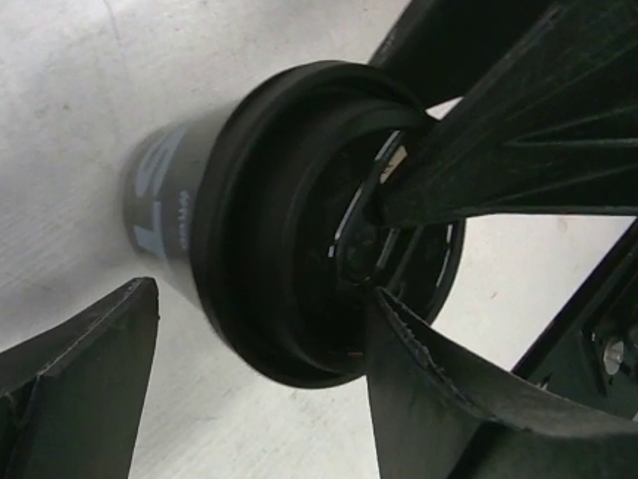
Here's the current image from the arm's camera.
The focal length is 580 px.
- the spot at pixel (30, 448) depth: 0.074 m
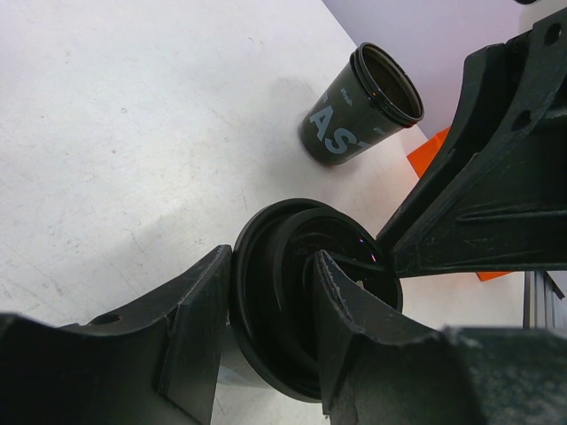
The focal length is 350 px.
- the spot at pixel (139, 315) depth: 0.077 m
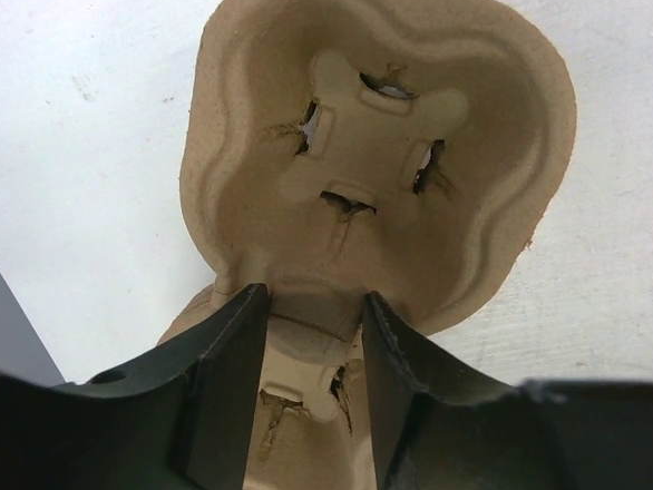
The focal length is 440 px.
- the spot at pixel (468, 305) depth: 0.136 m
